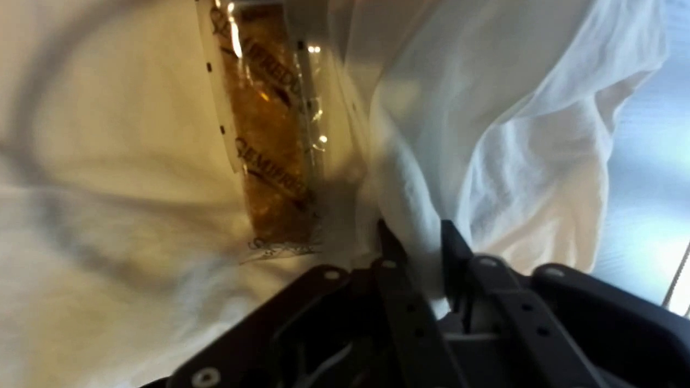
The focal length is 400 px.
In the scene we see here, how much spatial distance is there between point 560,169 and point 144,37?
0.23m

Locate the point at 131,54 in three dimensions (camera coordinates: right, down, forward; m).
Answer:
(-0.073, -0.048, 0.138)

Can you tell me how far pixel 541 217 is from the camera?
0.25 m

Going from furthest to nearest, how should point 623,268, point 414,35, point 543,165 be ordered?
point 623,268 > point 543,165 > point 414,35

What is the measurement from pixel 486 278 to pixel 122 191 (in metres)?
0.13

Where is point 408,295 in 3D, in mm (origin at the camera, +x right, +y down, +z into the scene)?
(16, 26, 102)

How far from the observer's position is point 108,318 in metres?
0.15

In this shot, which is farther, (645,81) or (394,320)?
(645,81)

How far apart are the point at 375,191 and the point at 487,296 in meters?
0.06

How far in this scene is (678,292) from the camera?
36.0cm

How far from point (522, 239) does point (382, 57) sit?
154mm

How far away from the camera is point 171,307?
164mm

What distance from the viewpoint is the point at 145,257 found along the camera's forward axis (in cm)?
15.9

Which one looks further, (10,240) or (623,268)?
(623,268)

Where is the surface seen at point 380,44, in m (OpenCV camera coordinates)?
(0.015, -0.062, 0.166)

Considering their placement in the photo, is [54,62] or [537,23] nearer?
[54,62]

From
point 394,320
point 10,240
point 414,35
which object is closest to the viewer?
point 394,320

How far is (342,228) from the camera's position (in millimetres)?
194

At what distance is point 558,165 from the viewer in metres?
0.24

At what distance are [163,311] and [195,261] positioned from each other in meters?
0.02

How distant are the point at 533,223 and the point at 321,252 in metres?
0.14

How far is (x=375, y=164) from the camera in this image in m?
0.15

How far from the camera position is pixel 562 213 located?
0.842ft
